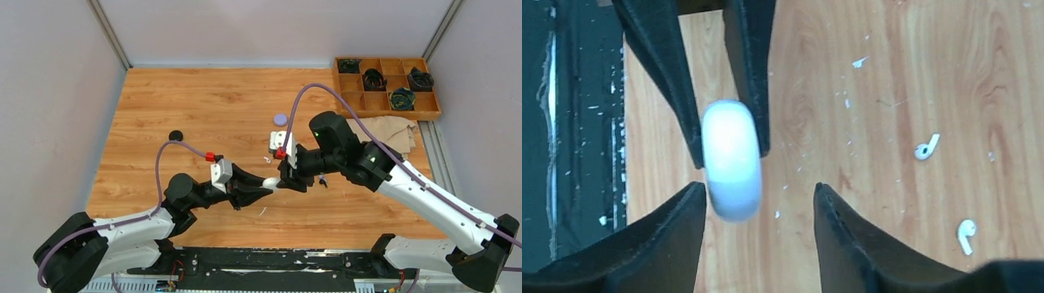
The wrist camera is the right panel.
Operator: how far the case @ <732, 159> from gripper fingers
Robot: 0.6 inches.
